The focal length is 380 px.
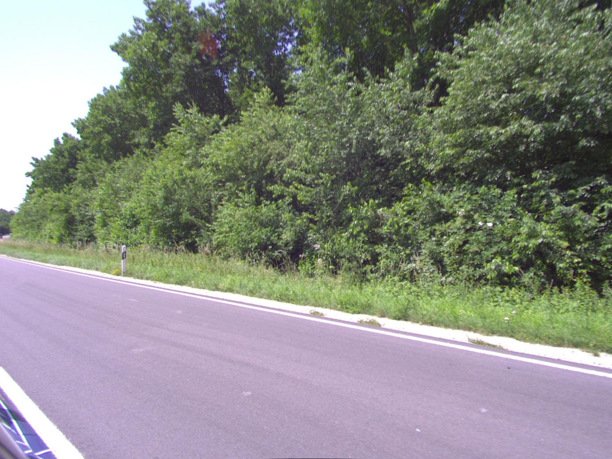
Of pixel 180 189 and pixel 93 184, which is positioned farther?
pixel 93 184

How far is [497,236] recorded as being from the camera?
939cm

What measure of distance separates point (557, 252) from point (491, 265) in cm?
227

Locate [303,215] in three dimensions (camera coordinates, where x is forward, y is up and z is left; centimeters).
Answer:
(1545, 55, 9)

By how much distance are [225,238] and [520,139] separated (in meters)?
11.1

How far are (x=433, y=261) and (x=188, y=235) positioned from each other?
42.6ft

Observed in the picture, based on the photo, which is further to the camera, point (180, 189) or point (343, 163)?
point (180, 189)

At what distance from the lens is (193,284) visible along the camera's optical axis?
11.0 metres

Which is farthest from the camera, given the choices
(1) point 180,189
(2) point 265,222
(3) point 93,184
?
(3) point 93,184

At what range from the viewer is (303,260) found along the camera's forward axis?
550 inches

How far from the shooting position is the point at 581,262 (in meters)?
8.58

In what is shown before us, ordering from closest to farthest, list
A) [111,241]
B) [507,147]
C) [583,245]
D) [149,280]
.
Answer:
[583,245] → [507,147] → [149,280] → [111,241]

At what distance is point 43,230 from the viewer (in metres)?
41.1

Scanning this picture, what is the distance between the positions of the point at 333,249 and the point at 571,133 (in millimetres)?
7424

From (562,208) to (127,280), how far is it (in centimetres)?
1291

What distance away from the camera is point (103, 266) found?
17215 millimetres

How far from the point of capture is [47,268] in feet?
60.4

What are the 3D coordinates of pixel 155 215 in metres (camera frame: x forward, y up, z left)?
(21.66, 0.74, 8.42)

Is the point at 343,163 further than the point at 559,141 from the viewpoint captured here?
Yes

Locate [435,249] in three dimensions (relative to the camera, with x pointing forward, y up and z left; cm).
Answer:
(1047, -54, -359)

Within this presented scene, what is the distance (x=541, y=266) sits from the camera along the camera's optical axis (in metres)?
8.61

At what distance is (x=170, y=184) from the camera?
61.2 ft

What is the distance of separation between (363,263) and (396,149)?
3.91m
